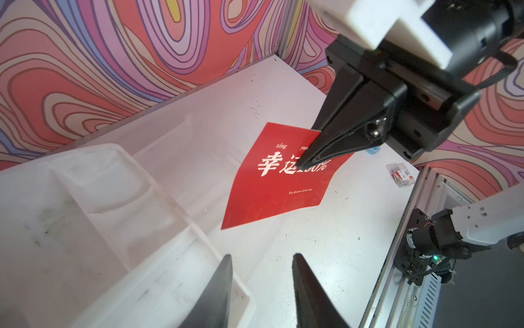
how much further forward from the gripper tips to the red postcard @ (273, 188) -> 87 millimeters
Left or right: which way must the jaws travel to line up with the red postcard? -> Right
